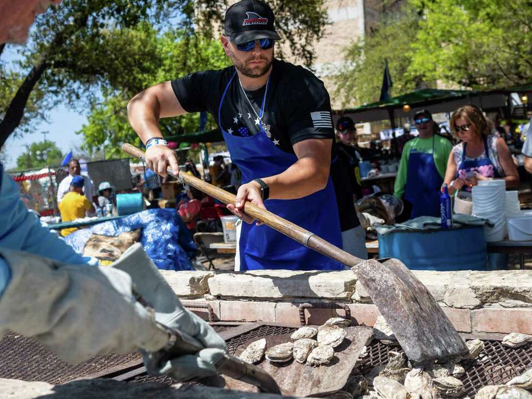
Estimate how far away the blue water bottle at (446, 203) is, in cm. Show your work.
Edges: (446, 184), (446, 228)
Physical size ≈ 29.9 cm
Size in the image = 228 - 184 = 44 px
Focal length ≈ 610 px
Depth = focal length × physical size / size in the image = 610 × 29.9 / 44 = 414.5 cm
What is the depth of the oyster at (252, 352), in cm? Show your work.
Edges: (265, 338), (244, 361)
Physical size ≈ 12.9 cm
Size in the image = √((265 - 244)² + (361 - 338)²) = 31 px
Depth = focal length × physical size / size in the image = 610 × 12.9 / 31 = 253.8 cm
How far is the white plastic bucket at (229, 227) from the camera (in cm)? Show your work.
Edges: (229, 215), (230, 242)
Physical size ≈ 28.5 cm
Size in the image = √((230 - 229)² + (242 - 215)²) = 27 px
Depth = focal length × physical size / size in the image = 610 × 28.5 / 27 = 643.9 cm
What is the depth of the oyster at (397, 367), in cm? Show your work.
Edges: (402, 351), (389, 378)
Physical size ≈ 11.4 cm
Size in the image = √((402 - 389)² + (378 - 351)²) = 30 px
Depth = focal length × physical size / size in the image = 610 × 11.4 / 30 = 231.8 cm
